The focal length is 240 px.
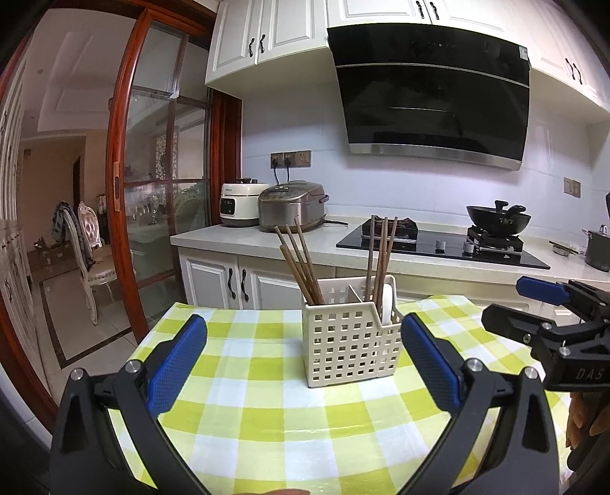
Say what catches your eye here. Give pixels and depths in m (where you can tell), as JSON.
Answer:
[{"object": "green-checked table", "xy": [267, 411], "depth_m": 0.264}, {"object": "white spoon", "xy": [387, 305], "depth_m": 0.338}, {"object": "cream perforated utensil basket", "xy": [349, 345], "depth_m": 0.290}, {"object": "gas hob", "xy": [439, 244], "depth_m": 0.663}, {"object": "counter", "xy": [244, 238]}, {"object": "wok", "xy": [498, 221], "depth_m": 0.624}]

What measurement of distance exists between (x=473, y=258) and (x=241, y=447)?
0.739m

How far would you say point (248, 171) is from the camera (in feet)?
4.661

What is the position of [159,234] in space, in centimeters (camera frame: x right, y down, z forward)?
(-77.3, -8.6, 108.8)

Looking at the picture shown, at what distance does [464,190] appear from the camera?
963 mm

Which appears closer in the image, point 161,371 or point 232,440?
point 161,371

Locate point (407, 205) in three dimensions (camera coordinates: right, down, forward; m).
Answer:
(0.528, -0.231, 1.105)

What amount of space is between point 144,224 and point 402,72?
1.376m

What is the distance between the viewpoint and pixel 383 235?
358mm

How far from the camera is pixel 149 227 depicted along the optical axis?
3.327 feet

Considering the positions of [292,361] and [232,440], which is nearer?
[232,440]

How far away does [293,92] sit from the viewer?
1.174m

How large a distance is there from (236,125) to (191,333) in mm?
1554

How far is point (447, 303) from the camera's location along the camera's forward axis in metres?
0.543

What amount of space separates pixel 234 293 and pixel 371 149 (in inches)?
35.49

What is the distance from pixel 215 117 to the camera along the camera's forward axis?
49.48 inches

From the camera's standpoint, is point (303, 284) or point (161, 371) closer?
point (161, 371)

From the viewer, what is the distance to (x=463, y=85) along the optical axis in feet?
2.036
